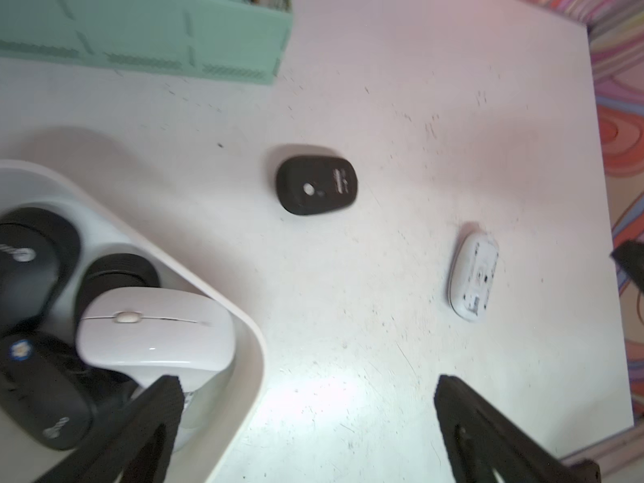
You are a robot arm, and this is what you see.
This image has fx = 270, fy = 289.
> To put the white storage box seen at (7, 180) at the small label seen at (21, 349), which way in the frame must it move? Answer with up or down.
down
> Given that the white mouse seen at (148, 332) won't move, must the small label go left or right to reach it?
right
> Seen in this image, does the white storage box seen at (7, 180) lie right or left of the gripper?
left
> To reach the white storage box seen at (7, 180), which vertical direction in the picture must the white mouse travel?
up
